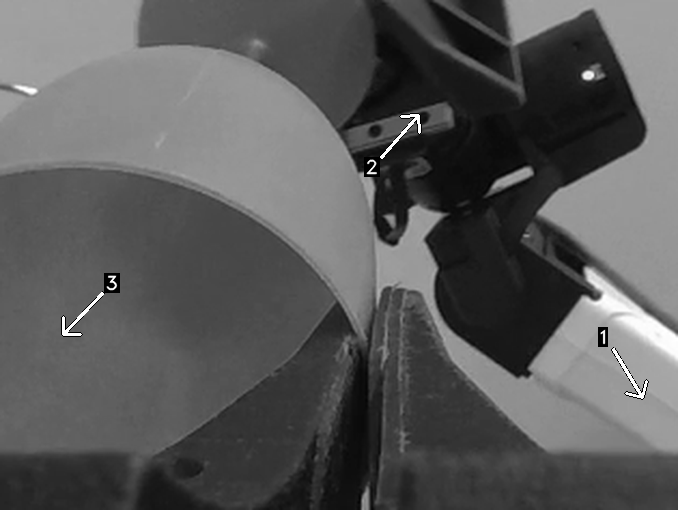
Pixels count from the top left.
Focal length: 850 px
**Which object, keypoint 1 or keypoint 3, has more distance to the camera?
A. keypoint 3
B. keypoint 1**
B

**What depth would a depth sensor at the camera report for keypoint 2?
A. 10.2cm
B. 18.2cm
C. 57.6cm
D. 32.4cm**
D

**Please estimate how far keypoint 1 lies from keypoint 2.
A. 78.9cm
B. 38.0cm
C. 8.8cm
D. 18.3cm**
D

